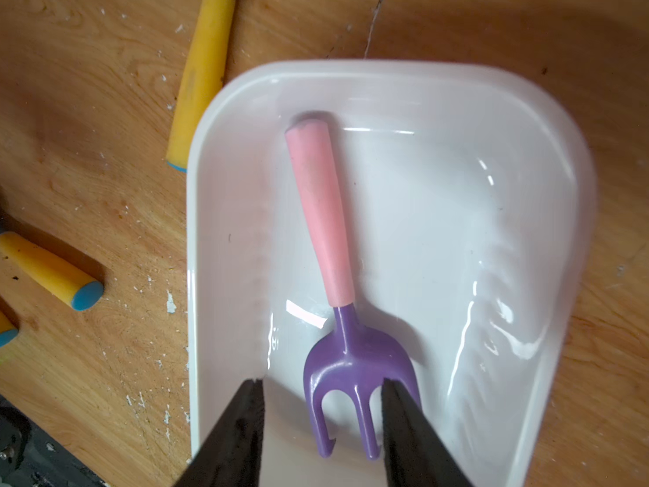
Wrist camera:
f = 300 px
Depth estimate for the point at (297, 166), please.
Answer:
6.7 in
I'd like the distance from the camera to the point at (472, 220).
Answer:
6.6 in
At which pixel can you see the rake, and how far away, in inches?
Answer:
(323, 229), 6.7 in
